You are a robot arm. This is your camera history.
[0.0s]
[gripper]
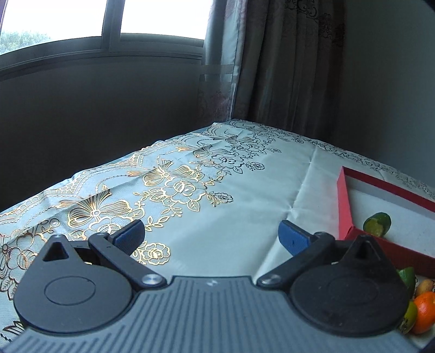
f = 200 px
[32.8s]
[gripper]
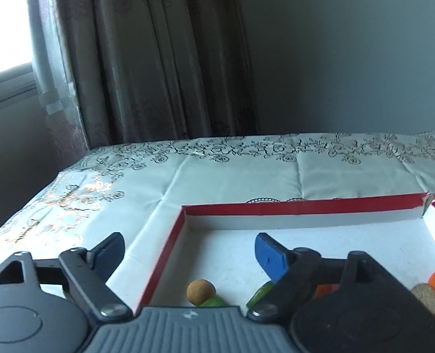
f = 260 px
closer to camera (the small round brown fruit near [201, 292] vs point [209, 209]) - the small round brown fruit near [201, 292]
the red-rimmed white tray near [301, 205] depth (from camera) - 10.9in
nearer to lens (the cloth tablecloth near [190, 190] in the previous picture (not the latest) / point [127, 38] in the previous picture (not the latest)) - the cloth tablecloth near [190, 190] in the previous picture (not the latest)
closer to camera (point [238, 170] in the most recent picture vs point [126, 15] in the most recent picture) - point [238, 170] in the most recent picture
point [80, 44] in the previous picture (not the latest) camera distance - 19.6in
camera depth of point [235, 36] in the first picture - 23.2in
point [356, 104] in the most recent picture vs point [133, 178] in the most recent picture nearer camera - point [133, 178] in the most recent picture
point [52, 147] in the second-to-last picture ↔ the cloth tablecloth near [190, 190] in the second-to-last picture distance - 24.8in
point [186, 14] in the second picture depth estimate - 29.7in
